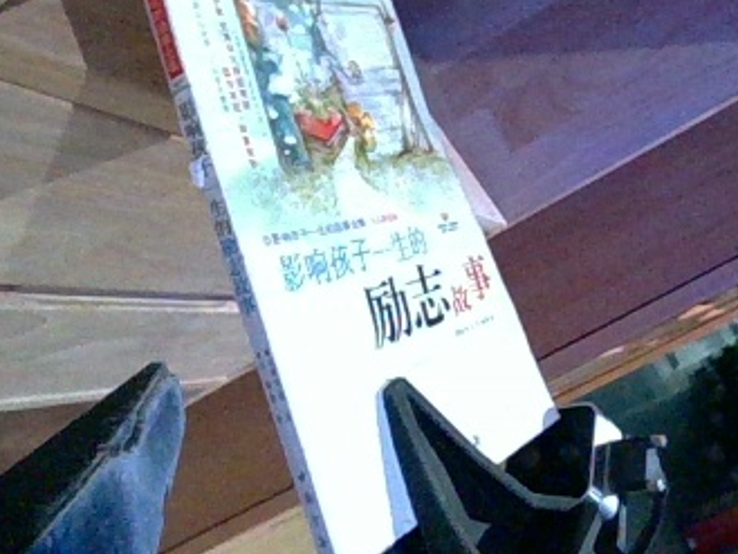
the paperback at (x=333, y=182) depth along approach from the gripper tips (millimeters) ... 183
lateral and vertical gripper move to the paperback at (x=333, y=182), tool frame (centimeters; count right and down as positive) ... (-4.8, 6.8)
